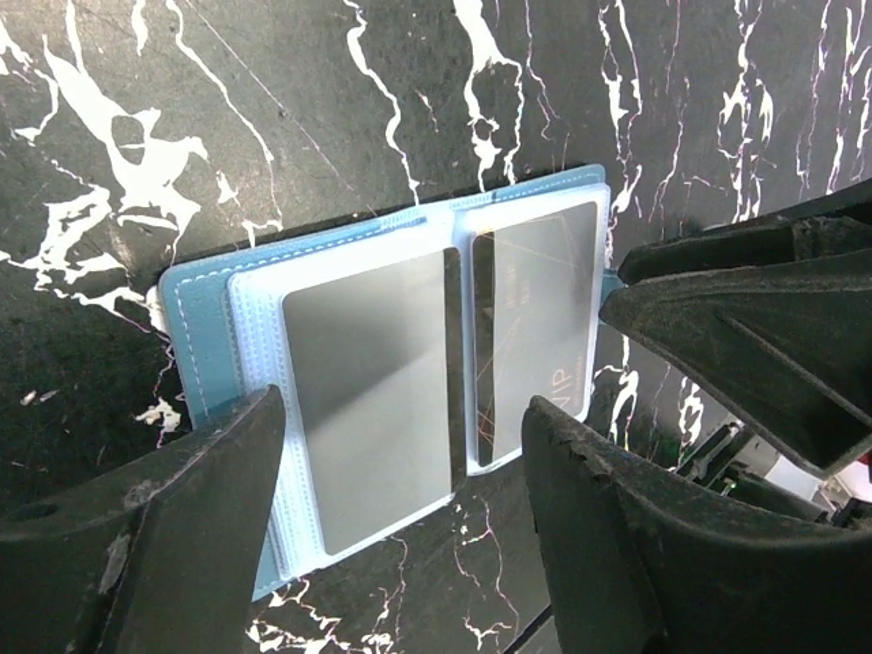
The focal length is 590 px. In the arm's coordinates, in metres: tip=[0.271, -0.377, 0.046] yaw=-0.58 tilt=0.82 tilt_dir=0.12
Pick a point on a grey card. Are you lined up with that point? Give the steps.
Grey card: pixel (368, 319)
Going straight down, the gripper lands at: (361, 379)
Offset right in the image ≈ 0.002 m
Offset up in the image ≈ 0.017 m
Image right, in the arm's axes = (cos(yaw), sin(yaw)) = (cos(-0.58), sin(-0.58)) = (0.836, -0.548)
Image up, in the arm's axes = (-sin(yaw), cos(yaw)) = (0.548, 0.836)
Move = offset right · image right + offset up · image up = 0.002 · (0.836, -0.548) + 0.017 · (0.548, 0.836) = (0.011, 0.013) m
Target = tip + move = (0.271, -0.377) + (0.011, 0.013) = (0.282, -0.364) m
Distance to move = √(0.011² + 0.013²) = 0.017 m
Lined up (within 0.02 m)? 0.017 < 0.02, so yes
